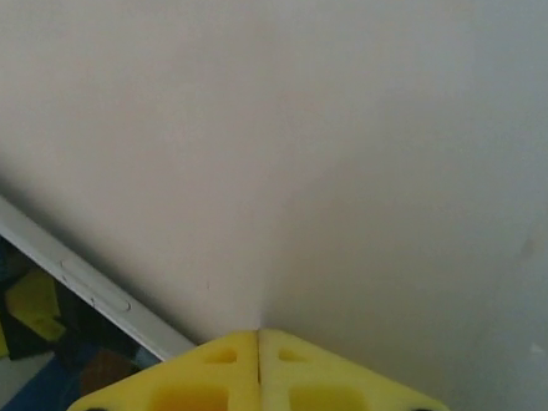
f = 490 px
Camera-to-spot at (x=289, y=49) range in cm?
Depth: 7.1 cm.

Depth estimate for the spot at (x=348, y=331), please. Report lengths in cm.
Maybe 8.7 cm.

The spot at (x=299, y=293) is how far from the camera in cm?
Roughly 8.8 cm from the viewpoint.

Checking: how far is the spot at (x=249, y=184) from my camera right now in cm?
Roughly 8.3 cm from the viewpoint.

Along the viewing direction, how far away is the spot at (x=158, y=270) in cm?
It's roughly 10.1 cm from the lens.

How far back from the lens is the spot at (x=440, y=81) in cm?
Approximately 6.4 cm.

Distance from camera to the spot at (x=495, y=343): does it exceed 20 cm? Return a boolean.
False

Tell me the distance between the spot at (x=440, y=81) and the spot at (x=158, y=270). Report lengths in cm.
Looks like 6.6 cm.

